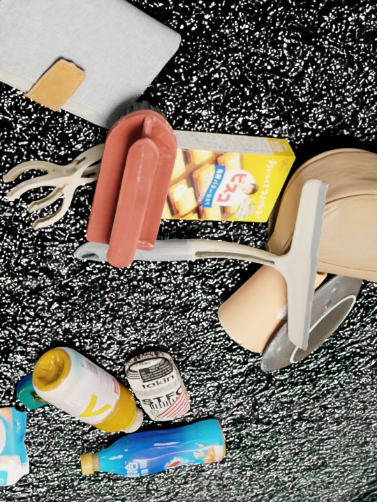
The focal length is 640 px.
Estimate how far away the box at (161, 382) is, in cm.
86.7
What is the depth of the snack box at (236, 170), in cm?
61.5
